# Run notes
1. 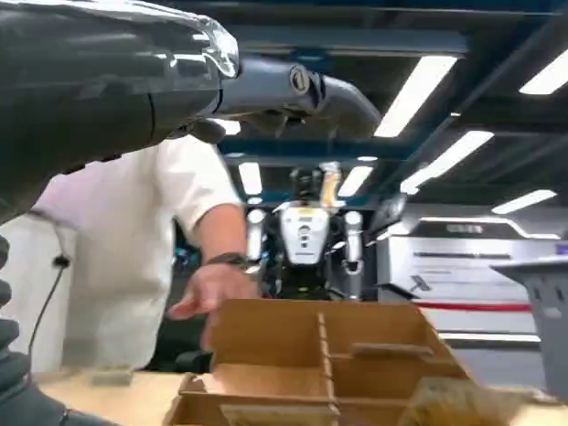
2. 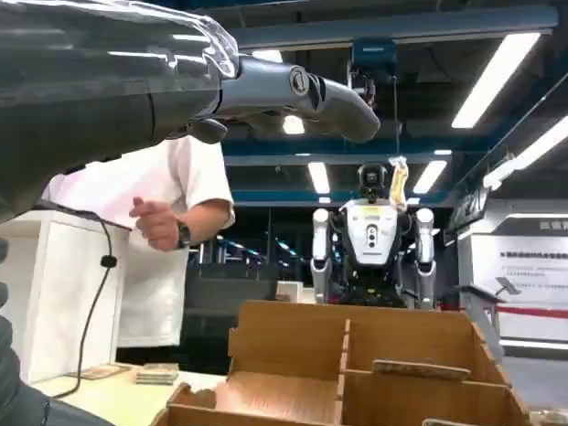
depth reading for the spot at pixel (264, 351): 33.6 centimetres.
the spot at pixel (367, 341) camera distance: 32.0 centimetres.
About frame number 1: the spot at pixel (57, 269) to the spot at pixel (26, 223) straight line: 11.3 centimetres.
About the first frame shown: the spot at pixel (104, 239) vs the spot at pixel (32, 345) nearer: The spot at pixel (32, 345).
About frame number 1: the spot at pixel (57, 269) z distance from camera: 68.0 centimetres.
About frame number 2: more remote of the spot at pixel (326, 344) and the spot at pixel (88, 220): The spot at pixel (88, 220).
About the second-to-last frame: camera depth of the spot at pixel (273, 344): 35.7 centimetres.
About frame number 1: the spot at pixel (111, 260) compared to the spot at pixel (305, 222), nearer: The spot at pixel (111, 260).
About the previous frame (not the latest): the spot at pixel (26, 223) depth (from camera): 60.4 centimetres.
